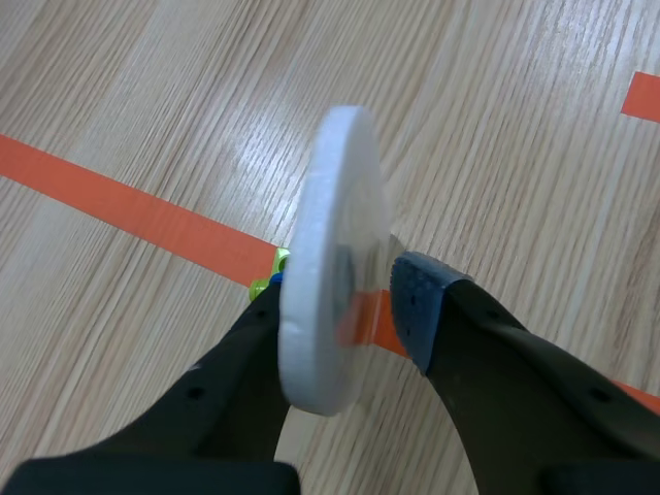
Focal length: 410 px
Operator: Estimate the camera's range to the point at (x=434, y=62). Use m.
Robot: About 0.178 m.
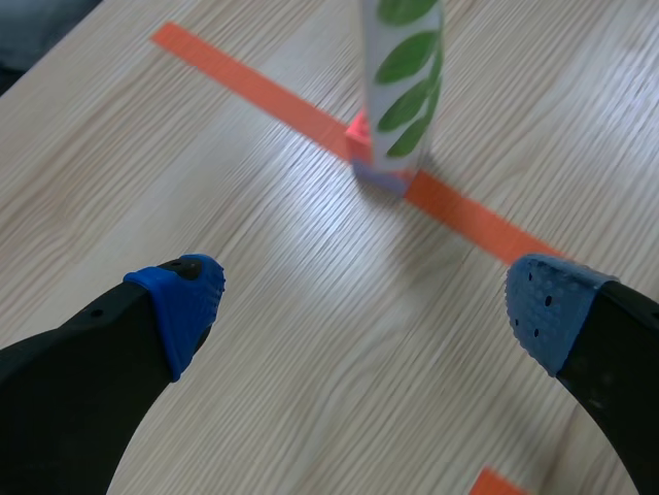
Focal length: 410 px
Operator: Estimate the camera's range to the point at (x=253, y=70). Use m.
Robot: About 0.266 m.
